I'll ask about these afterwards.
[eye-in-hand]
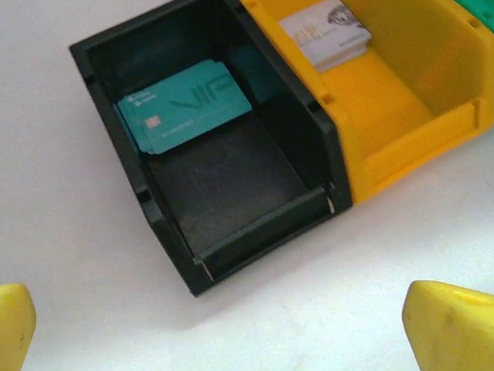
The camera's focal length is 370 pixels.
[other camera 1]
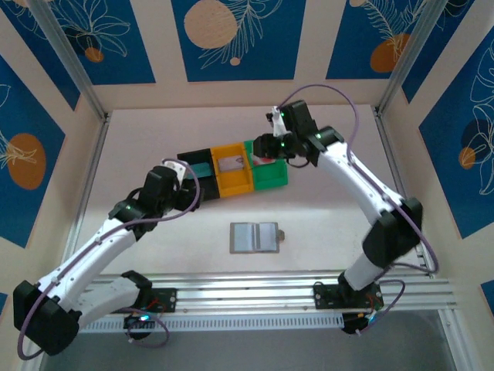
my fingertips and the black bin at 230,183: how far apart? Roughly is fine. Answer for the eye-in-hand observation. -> About 19 cm
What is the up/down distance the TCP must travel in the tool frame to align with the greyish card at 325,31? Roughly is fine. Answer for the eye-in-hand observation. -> 4 cm up
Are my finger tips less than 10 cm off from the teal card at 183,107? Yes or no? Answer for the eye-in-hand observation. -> No
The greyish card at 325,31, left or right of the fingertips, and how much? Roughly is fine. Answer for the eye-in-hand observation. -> 9 cm right
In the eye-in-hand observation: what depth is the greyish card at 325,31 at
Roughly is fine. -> About 32 cm
